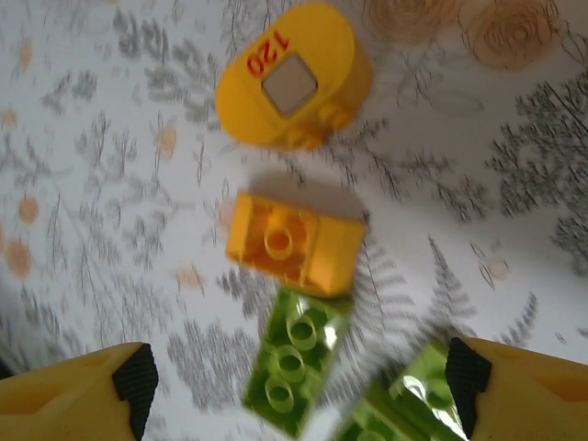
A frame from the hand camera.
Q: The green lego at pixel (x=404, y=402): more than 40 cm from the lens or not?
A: no
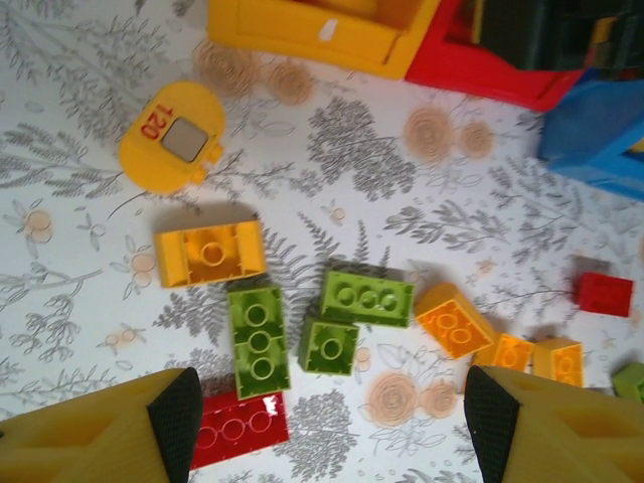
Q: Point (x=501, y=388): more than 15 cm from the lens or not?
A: no
